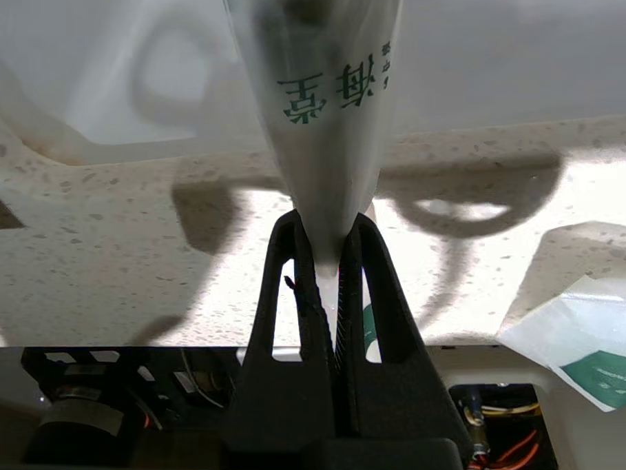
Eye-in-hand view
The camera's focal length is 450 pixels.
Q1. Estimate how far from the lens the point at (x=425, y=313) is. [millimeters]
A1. 200 mm, roughly.

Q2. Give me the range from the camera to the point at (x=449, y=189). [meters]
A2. I'd say 0.135 m.

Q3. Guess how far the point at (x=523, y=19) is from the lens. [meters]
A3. 0.140 m from the camera.

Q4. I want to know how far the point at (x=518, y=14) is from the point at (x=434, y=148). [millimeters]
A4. I'd say 50 mm.

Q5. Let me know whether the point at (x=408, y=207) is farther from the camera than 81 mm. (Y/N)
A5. Y

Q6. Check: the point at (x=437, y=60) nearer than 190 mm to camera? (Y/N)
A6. Y

